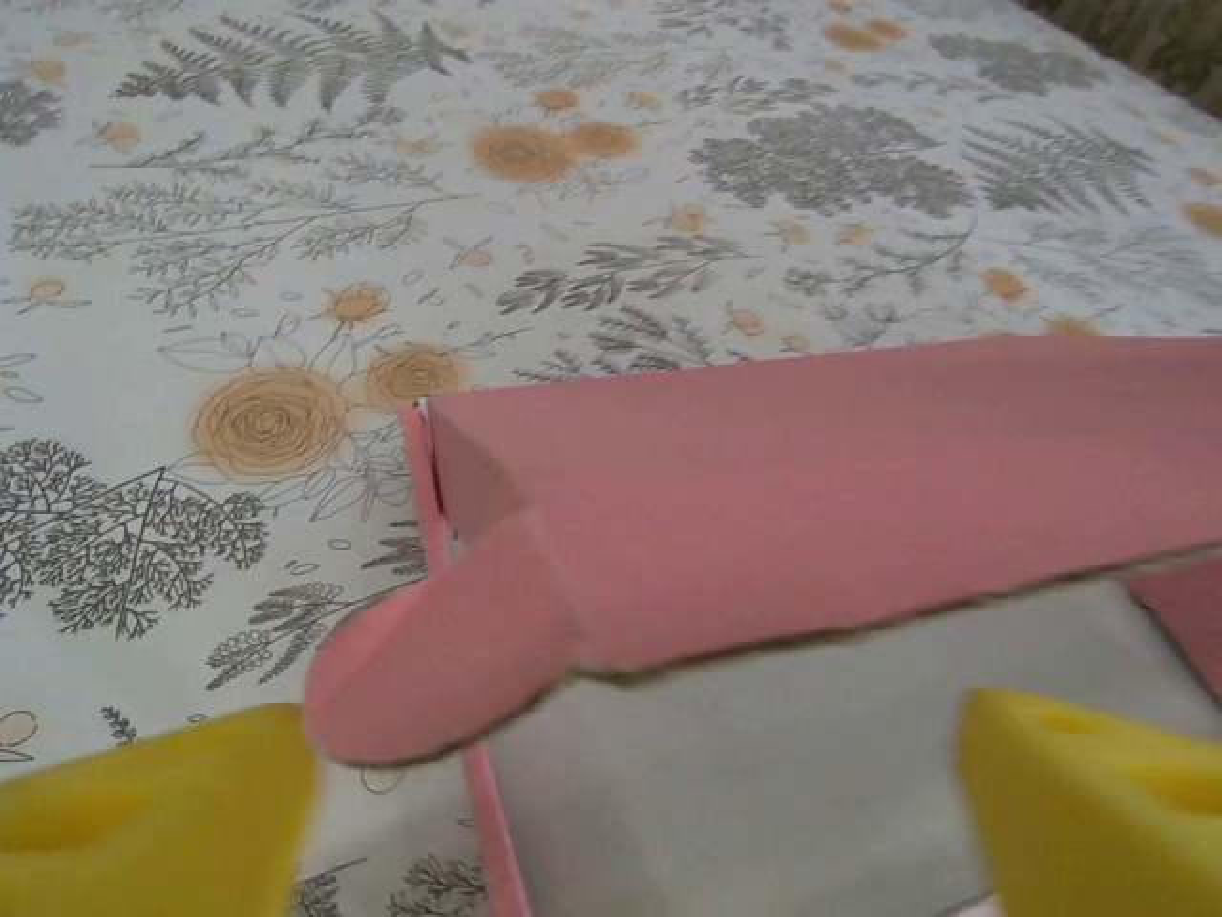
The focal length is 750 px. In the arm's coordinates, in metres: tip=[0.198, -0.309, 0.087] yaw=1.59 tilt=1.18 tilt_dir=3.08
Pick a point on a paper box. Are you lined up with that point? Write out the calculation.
Paper box: pixel (711, 791)
Spot straight below the gripper: (561, 871)
Error right in the image: about 0.032 m
Error up in the image: about 0.017 m
Image right, in the arm's axes = (cos(yaw), sin(yaw)) = (cos(1.59), sin(1.59)) = (-0.019, 1.000)
Image up, in the arm's axes = (-sin(yaw), cos(yaw)) = (-1.000, -0.019)
Move = error right * image right + error up * image up = 0.032 * (-0.019, 1.000) + 0.017 * (-1.000, -0.019) = (-0.018, 0.032) m
Target = tip + move = (0.198, -0.309) + (-0.018, 0.032) = (0.180, -0.277) m
Distance to move = sqrt((-0.018)^2 + 0.032^2) = 0.037 m
Lined up (within 0.02 m)? 0.037 >= 0.02, so no
